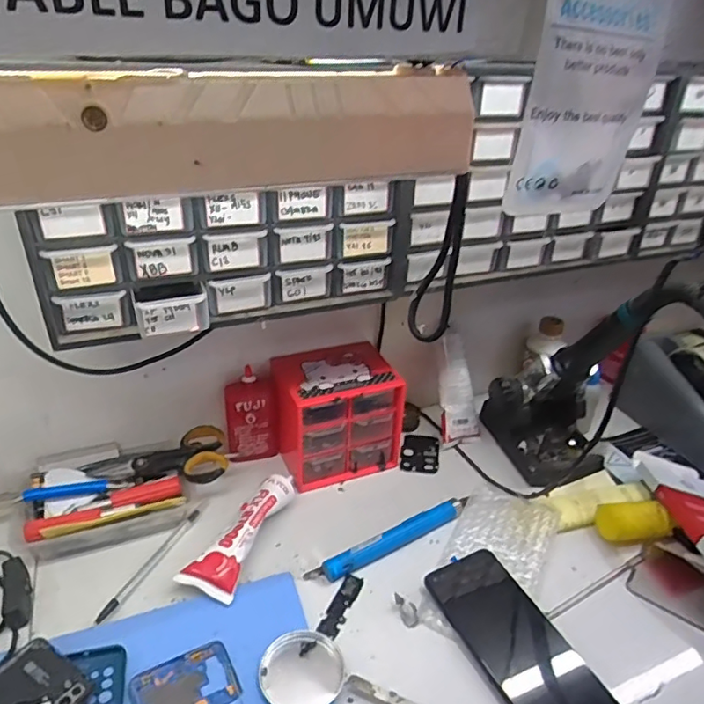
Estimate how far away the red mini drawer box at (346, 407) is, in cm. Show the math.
Edge pixels: (338, 346), (338, 484)
Physical size parallel to the image plane: about 16.0 cm
Size in the image = 484 - 346 = 138 px
Focal length: about 550 px
Depth = focal length * physical size / size in the image = 550 * 16.0 / 138 = 63.8 cm
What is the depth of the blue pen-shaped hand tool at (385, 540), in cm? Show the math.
Edge pixels: (306, 579), (468, 498)
Physical size parallel to the image plane: about 18.1 cm
Size in the image = sqrt((468 - 306)^2 + (579 - 498)^2) = 181 px
Depth = focal length * physical size / size in the image = 550 * 18.1 / 181 = 55.0 cm
